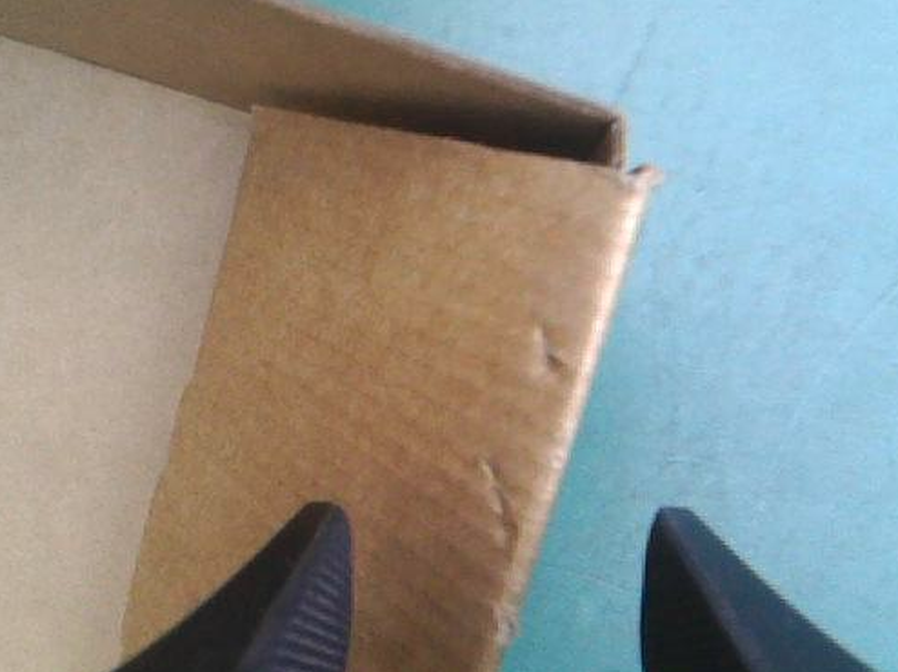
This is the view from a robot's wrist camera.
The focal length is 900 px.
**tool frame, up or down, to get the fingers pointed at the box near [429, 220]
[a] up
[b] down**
a

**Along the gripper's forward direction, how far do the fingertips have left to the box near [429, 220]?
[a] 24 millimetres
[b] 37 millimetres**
b

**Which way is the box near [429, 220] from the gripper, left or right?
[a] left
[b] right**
a

